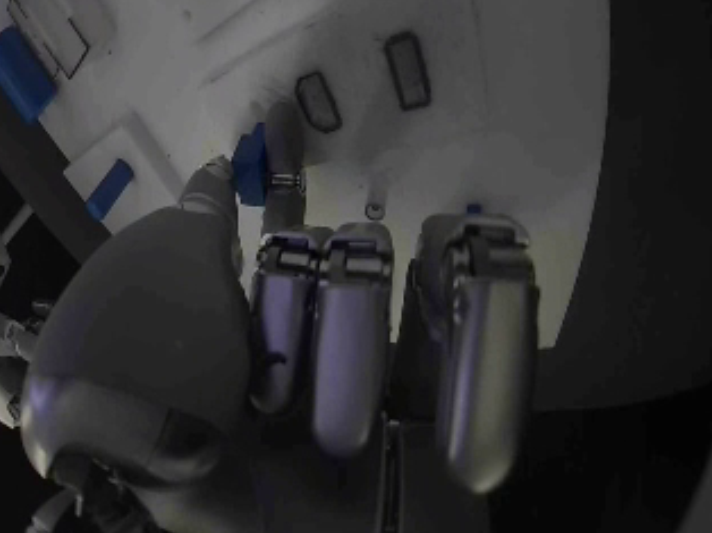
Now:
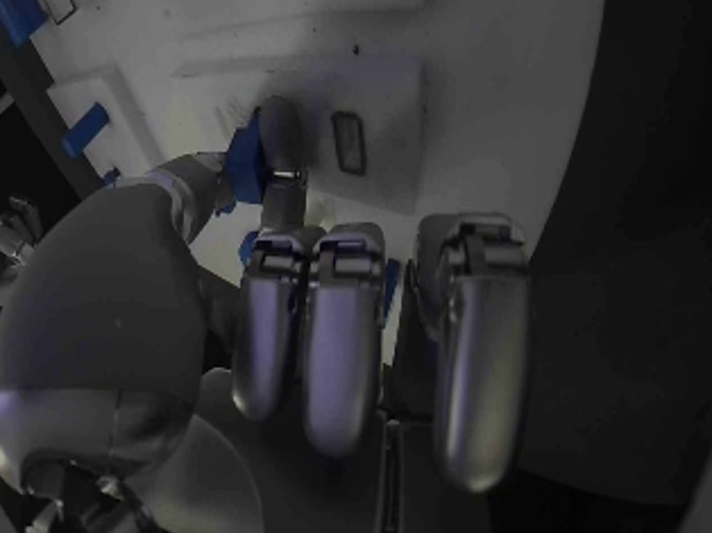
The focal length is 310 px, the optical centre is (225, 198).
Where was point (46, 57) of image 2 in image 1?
[59, 138]
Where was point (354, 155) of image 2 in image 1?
[415, 84]
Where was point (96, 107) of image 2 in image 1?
[117, 164]
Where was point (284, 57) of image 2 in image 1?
[319, 11]
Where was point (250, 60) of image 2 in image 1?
[283, 32]
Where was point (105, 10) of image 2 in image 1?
[117, 50]
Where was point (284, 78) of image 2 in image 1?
[326, 27]
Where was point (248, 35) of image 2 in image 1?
[276, 5]
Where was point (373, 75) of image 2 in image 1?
out of view
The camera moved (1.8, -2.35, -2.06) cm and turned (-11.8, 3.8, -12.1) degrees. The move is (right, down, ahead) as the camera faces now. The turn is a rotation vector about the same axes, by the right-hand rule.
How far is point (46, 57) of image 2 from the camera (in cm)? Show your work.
Same point in image 1: (59, 138)
Lens distortion: too large to triangulate
Depth ≈ 26.6 cm
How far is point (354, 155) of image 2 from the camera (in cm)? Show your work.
Same point in image 1: (415, 84)
Lens distortion: too large to triangulate
Depth ≈ 11.0 cm
